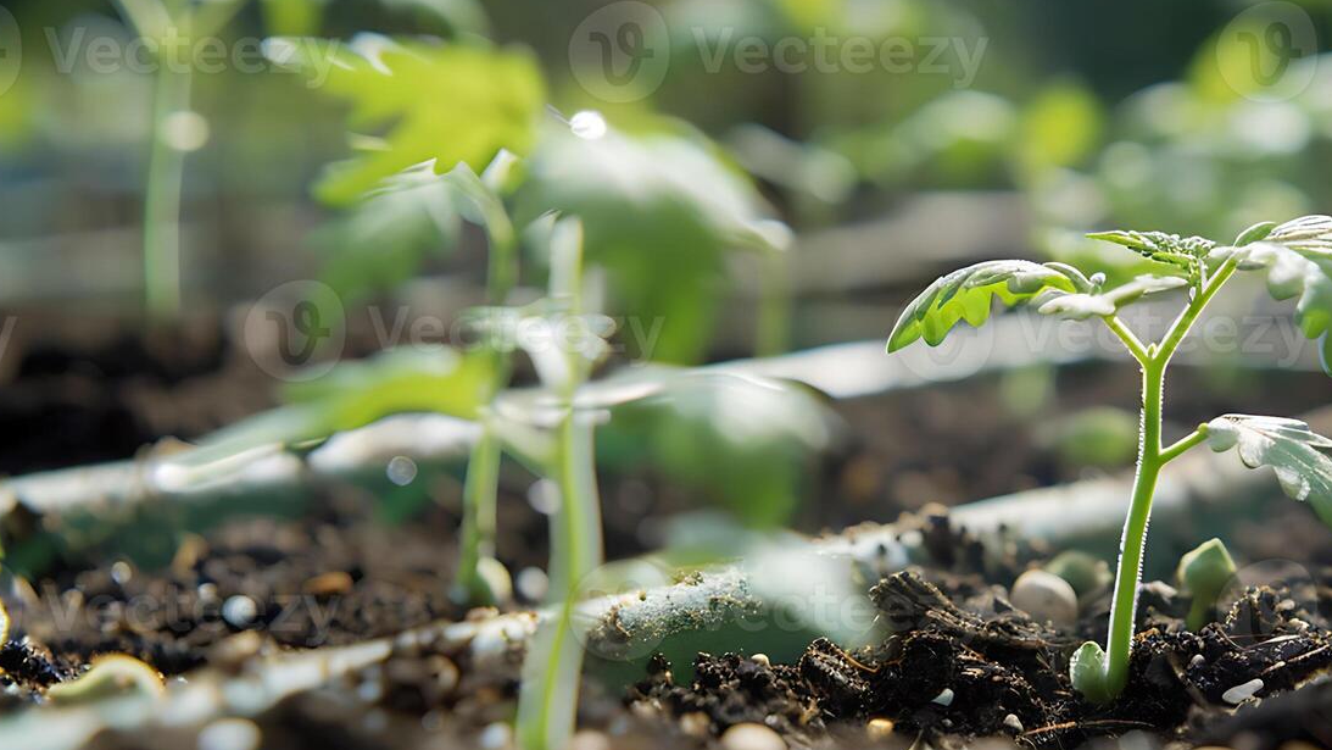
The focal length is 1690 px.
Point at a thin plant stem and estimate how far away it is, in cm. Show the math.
Pixel: (163, 195)
Opposite edges: (157, 321), (171, 59)
Size in pixels = sqrt((171 - 157)^2 + (321 - 59)^2) = 262 px
Physical size ≈ 5.9 cm
Distance from the camera = focal length * physical size / size in pixels = 1690 * 5.9 / 262 = 38.1 cm
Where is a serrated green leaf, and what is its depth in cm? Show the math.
Pixel: (362, 400)
Opposite edges: (188, 457), (495, 364)
Size in pixels = sqrt((495 - 188)^2 + (457 - 364)^2) = 321 px
Physical size ≈ 3.2 cm
Distance from the camera = focal length * physical size / size in pixels = 1690 * 3.2 / 321 = 16.8 cm
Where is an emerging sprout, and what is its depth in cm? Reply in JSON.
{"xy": [1199, 272], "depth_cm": 20.6}
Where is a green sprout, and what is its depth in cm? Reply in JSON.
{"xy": [569, 523], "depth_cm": 17.4}
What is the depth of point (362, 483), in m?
0.297
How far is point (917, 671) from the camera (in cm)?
22.2
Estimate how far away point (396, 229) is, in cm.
23.2
